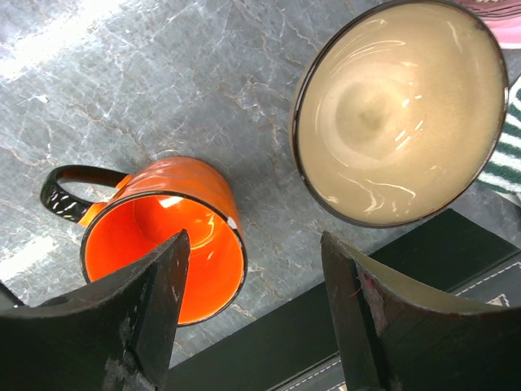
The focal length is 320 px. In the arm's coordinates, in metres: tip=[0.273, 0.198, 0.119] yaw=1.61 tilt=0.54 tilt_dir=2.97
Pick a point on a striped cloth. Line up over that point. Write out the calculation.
Striped cloth: pixel (500, 174)
Spot straight below the gripper: (238, 177)
Error right in the picture ≈ 0.198 m
Error up in the picture ≈ 0.004 m
Picture right, in the arm's axes = (cos(yaw), sin(yaw)) = (cos(1.61), sin(1.61)) = (-0.039, 0.999)
Picture up, in the arm's axes = (-sin(yaw), cos(yaw)) = (-0.999, -0.039)
Move = error right × picture right + error up × picture up = 0.198 × (-0.039, 0.999) + 0.004 × (-0.999, -0.039) = (-0.012, 0.198) m
Target = tip + move = (0.273, 0.198) + (-0.012, 0.198) = (0.261, 0.396) m
Length of the move = √((-0.012)² + 0.198²) = 0.198 m
Already lined up (within 0.02 m)? 0.198 ≥ 0.02, so no
